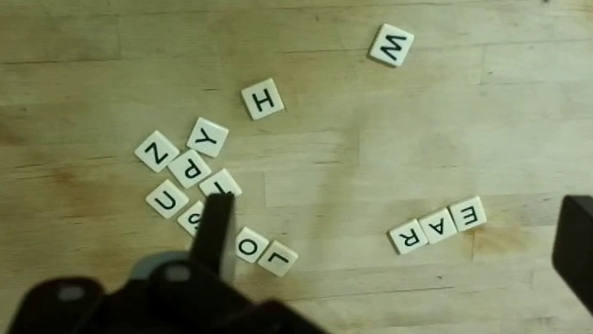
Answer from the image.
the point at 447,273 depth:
38.8 cm
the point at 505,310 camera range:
40.3 cm
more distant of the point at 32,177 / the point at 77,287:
The point at 32,177
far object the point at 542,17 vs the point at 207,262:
The point at 542,17
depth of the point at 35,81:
32.0 cm
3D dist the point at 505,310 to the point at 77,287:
35.2 cm
